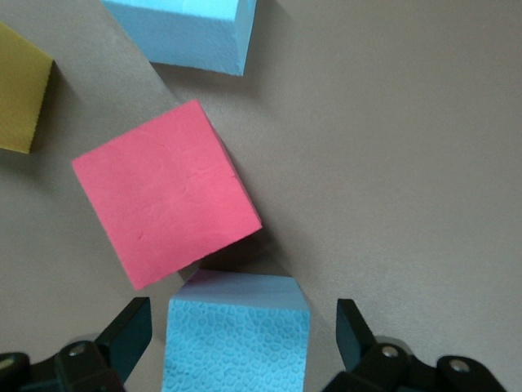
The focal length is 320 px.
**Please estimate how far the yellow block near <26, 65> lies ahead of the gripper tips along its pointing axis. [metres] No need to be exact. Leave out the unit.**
0.02

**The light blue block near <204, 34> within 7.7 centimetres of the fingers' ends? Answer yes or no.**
no

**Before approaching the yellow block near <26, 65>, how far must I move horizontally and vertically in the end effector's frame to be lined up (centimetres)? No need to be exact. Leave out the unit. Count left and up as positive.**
(+12, +13)

